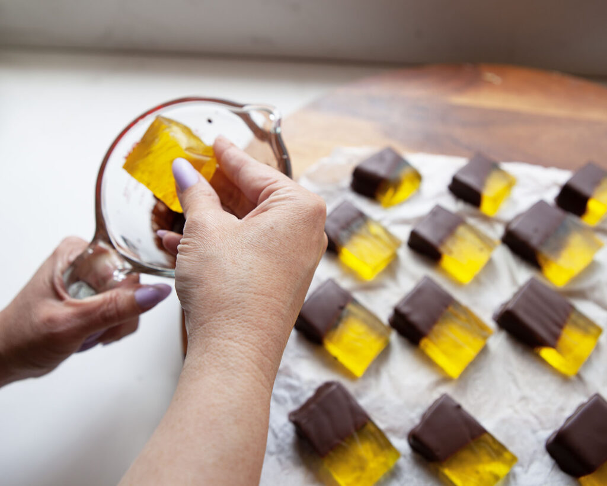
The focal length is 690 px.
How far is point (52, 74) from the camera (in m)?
0.58
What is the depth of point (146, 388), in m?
0.45
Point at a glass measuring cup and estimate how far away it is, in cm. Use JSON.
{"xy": [140, 204], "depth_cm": 37.8}
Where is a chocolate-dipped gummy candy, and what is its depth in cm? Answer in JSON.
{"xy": [549, 327], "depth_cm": 42.5}
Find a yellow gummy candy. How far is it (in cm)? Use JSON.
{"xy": [163, 155], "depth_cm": 35.0}
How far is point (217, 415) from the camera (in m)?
0.28
